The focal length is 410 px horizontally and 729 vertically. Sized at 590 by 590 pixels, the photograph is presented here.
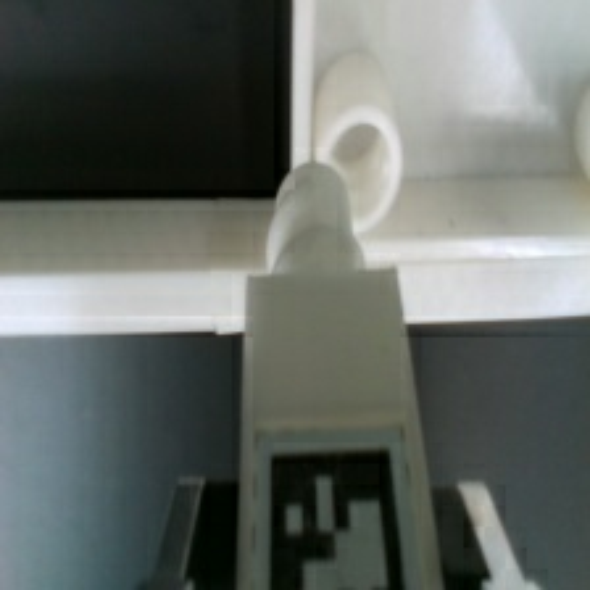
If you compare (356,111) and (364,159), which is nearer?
(356,111)

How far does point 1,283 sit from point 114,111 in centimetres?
6.1

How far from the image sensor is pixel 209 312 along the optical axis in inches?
7.09

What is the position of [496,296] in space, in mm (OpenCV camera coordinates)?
(88, 2, 185)

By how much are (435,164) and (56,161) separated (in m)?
0.171

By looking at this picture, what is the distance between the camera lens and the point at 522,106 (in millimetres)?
181

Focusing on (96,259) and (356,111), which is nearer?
(356,111)

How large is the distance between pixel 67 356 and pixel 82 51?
109 mm

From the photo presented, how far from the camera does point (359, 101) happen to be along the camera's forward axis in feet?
0.508

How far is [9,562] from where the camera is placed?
0.306m

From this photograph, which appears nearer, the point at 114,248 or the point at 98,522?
the point at 114,248

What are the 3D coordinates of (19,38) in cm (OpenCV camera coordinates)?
(-11.1, -5.6, 16.5)

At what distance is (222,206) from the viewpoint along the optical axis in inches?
7.54

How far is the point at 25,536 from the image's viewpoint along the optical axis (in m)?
0.296

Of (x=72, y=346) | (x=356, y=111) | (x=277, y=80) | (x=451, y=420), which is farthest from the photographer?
(x=451, y=420)

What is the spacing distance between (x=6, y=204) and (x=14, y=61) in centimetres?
4.1

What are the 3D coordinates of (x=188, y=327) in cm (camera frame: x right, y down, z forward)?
(-4.8, 0.9, 18.2)

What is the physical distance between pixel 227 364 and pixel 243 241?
71 mm

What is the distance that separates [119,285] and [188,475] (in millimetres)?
128

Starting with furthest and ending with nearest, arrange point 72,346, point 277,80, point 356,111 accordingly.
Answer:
point 72,346 → point 277,80 → point 356,111

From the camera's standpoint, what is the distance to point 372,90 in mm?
159

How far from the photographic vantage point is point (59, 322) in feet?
0.585

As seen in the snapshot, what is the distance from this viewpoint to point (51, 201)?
0.192 m
